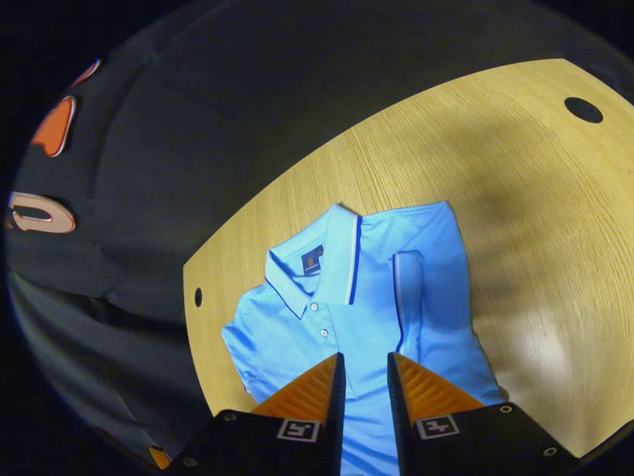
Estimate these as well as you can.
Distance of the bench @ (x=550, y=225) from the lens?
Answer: 130mm
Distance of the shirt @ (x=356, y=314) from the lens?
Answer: 235mm
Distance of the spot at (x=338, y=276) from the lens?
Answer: 254mm
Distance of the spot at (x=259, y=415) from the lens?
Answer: 67mm
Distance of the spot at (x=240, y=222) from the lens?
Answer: 453mm
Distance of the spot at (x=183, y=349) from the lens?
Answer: 744mm
